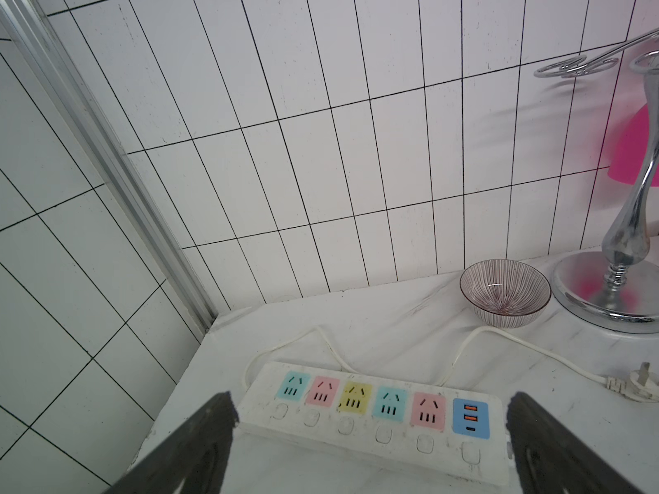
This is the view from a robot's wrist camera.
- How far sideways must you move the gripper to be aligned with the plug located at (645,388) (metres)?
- About 0.274 metres to the right, I think.
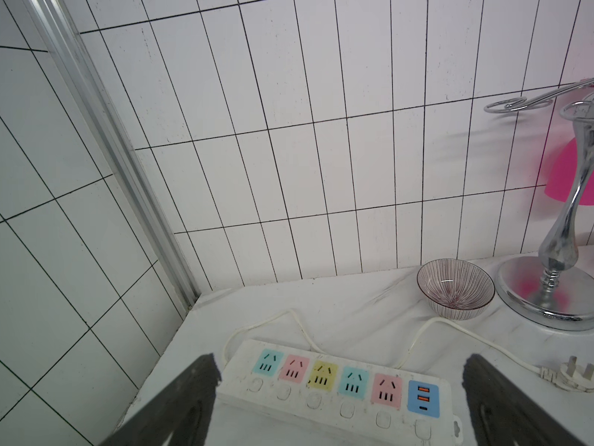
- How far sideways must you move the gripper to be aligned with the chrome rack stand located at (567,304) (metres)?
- About 0.344 metres to the right, I think.
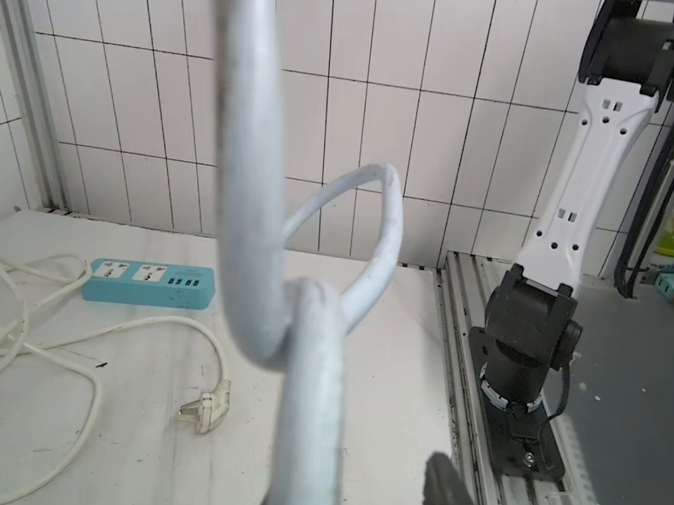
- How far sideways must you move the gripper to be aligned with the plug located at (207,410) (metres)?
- About 0.139 metres to the left, I think.
